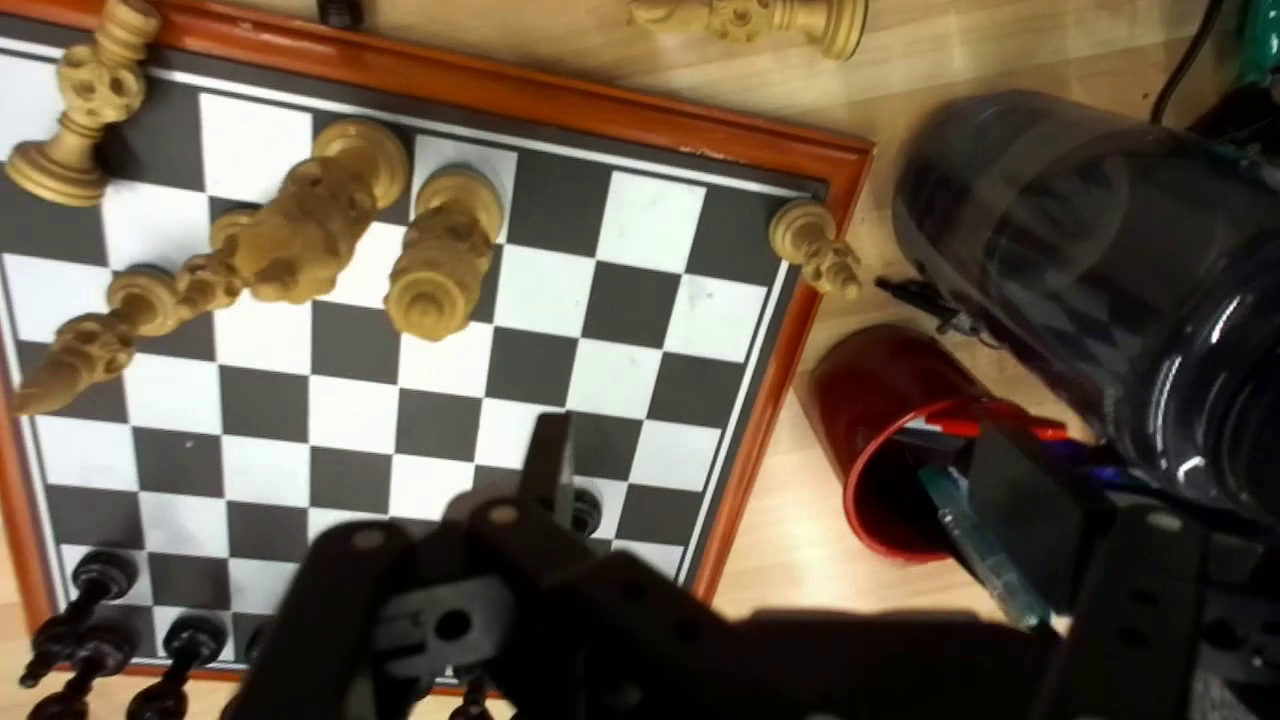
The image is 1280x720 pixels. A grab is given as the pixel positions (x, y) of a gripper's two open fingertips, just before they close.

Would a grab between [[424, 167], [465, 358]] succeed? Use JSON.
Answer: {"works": true}

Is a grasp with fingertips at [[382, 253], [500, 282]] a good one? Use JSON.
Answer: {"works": true}

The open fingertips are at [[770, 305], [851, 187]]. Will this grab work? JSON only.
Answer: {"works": true}

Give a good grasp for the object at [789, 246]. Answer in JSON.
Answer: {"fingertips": [[793, 194], [829, 312]]}

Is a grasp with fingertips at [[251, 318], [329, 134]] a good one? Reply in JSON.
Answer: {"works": true}

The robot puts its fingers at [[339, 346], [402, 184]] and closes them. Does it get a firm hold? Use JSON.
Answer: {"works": false, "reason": "slips"}

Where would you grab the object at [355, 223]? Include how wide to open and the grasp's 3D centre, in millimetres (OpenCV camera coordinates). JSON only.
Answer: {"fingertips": [[243, 156], [363, 316]], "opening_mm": 55, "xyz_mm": [-98, -35, 215]}

